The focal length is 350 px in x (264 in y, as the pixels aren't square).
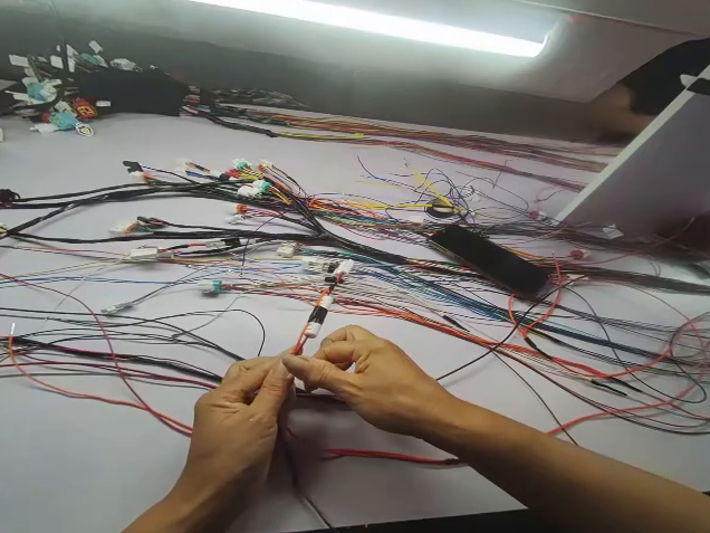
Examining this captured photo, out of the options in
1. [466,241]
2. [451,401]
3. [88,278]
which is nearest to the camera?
[451,401]

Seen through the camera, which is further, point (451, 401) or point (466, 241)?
point (466, 241)

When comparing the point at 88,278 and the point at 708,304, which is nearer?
the point at 88,278

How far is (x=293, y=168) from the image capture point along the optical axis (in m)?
0.603

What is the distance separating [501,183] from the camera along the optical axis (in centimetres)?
67.7

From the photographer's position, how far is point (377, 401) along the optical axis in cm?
23.2

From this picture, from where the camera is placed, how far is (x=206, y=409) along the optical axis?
25.2 cm

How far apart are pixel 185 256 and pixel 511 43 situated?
16.37 inches

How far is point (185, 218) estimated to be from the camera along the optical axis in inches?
18.27

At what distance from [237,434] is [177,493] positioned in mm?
53

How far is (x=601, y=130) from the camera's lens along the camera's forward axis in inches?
45.23

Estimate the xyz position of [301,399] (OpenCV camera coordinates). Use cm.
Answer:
(-4.8, 16.1, 33.0)

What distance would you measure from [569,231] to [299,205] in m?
0.443

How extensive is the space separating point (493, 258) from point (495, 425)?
0.463 meters

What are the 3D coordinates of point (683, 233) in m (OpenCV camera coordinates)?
(0.576, -0.078, 0.602)

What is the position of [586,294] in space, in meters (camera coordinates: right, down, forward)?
(0.316, 0.051, 0.476)

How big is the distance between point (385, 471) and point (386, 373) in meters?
0.129

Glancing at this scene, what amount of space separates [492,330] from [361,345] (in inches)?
8.01

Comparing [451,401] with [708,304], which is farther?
[708,304]

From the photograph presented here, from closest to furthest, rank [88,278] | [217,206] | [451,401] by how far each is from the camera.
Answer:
[451,401], [88,278], [217,206]

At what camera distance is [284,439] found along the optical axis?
29.6 cm

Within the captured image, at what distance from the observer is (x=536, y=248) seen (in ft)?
1.738

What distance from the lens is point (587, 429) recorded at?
1.107 feet
